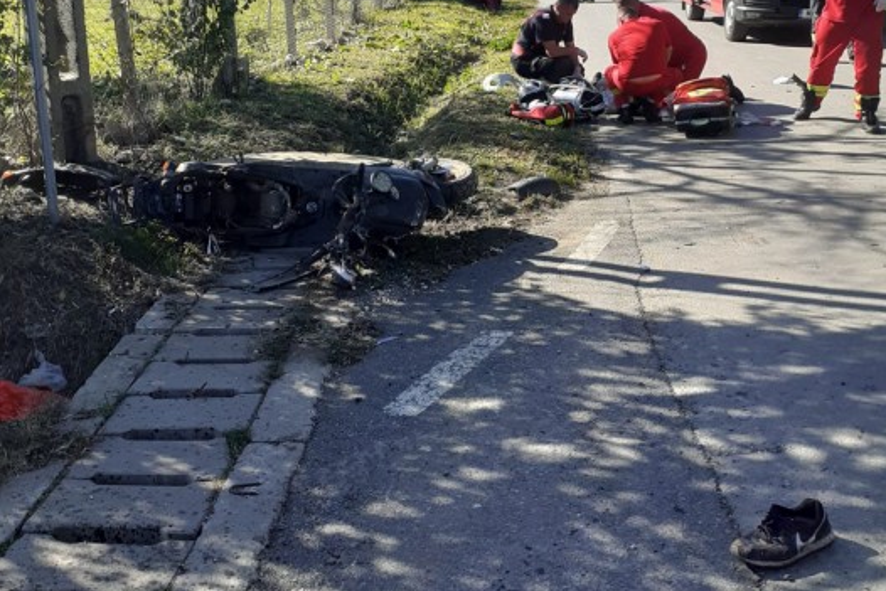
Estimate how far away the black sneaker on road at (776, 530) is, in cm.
359.2
